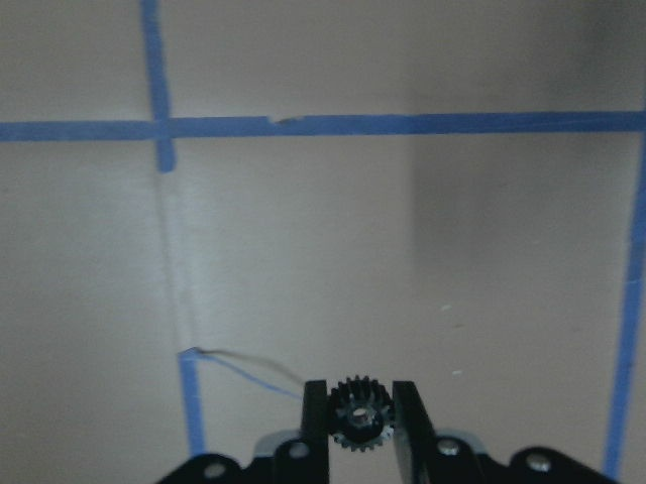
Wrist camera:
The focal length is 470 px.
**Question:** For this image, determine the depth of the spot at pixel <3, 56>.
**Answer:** Its depth is about 23cm.

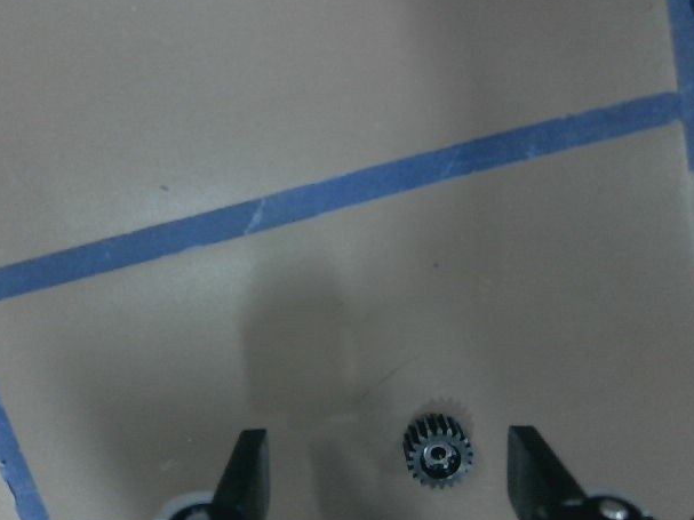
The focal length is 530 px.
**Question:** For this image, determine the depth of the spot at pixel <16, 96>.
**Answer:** Its depth is about 15cm.

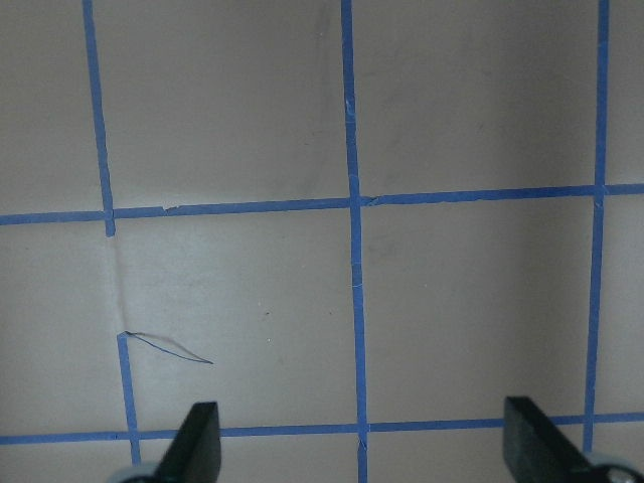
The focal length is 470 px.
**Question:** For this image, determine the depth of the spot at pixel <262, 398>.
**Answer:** Its depth is about 49cm.

